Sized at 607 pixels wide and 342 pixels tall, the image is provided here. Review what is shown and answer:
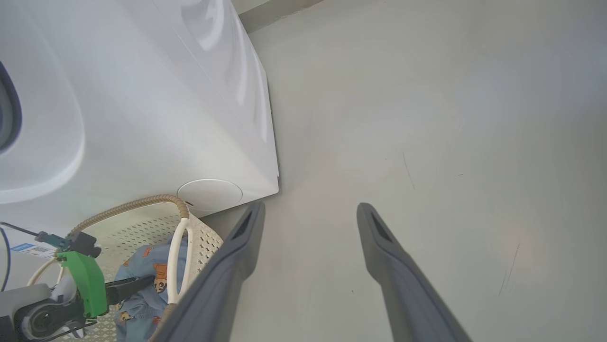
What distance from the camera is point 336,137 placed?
1.589 ft

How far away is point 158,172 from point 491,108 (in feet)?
1.839

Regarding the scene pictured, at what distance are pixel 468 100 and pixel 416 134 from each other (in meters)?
0.120

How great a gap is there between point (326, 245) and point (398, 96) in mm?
343

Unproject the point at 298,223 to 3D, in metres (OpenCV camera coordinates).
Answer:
(-0.005, 0.092, 0.409)

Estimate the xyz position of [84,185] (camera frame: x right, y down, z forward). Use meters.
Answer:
(-0.310, 0.020, 0.323)

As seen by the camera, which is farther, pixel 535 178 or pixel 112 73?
pixel 535 178

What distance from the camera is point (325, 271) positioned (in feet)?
1.160

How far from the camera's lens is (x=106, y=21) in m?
0.170

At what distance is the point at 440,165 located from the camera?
0.382m

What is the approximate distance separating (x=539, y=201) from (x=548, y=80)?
250mm

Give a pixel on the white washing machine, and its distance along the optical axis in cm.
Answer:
[142, 94], 22.5 cm

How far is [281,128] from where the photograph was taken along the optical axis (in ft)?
1.796

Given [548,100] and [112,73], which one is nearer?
[112,73]

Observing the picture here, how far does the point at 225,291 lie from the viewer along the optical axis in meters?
0.060

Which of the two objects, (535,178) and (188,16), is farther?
(535,178)

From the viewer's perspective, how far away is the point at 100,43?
182mm

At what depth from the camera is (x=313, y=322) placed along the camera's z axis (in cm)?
32.2
